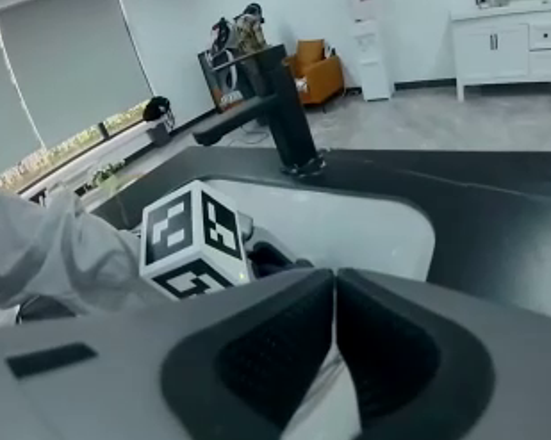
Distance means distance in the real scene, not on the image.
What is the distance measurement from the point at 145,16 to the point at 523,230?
186.16 inches

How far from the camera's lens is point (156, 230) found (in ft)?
0.769

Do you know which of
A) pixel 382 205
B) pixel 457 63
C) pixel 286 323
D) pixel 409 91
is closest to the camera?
pixel 286 323

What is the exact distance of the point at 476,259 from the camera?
18.6 cm

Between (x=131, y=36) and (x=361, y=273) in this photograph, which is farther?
(x=131, y=36)

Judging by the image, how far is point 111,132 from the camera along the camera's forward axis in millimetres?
3586

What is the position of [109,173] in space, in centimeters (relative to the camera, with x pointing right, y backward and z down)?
(-97.1, -150.2, -21.8)

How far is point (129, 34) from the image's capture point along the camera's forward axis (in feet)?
10.447

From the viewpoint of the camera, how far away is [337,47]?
2.591 meters

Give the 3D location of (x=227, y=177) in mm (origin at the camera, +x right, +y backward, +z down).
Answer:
(-84, -471, -71)

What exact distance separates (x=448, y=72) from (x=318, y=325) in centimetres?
301.2

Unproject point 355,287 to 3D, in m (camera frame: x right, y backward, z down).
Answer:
(0.027, -0.093, 0.024)

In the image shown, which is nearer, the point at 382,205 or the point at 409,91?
the point at 382,205

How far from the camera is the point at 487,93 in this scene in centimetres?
176.0

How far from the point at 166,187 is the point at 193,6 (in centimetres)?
439.3

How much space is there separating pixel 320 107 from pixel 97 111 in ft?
10.062

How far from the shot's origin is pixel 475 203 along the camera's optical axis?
0.221m

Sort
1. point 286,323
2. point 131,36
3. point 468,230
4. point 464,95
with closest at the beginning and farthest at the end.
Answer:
point 286,323 < point 468,230 < point 464,95 < point 131,36

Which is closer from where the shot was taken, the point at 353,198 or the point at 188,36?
the point at 353,198

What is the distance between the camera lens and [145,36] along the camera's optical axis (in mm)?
3301

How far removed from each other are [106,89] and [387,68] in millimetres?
3740

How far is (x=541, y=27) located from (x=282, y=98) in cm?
241.1

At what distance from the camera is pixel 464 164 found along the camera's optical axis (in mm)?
264
